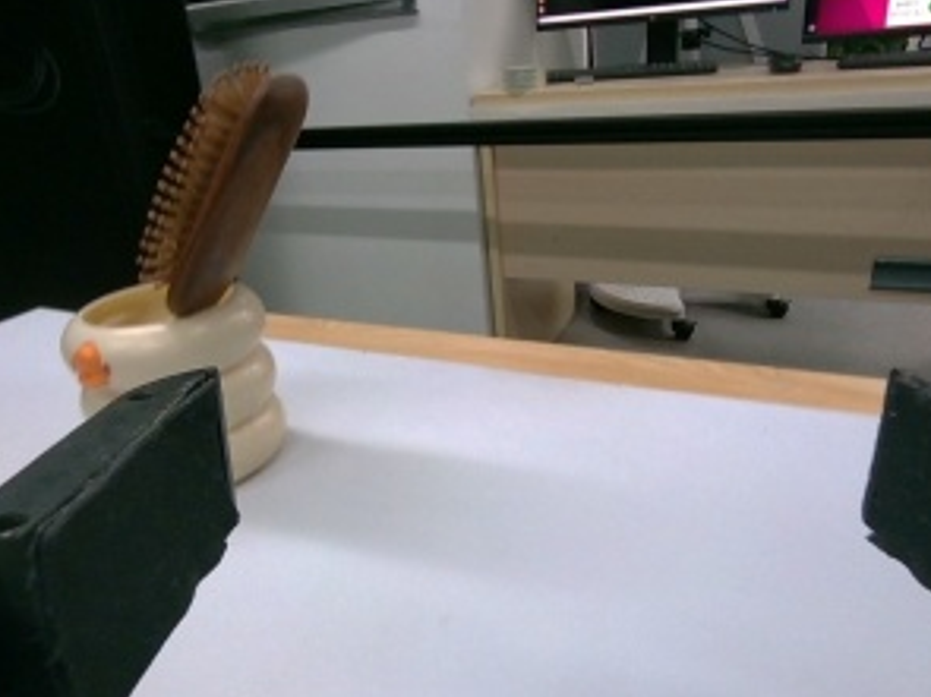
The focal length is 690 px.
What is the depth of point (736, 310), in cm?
214.5
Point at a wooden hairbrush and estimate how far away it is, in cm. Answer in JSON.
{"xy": [247, 118], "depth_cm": 29.2}
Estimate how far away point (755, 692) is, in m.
0.236
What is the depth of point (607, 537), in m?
0.317
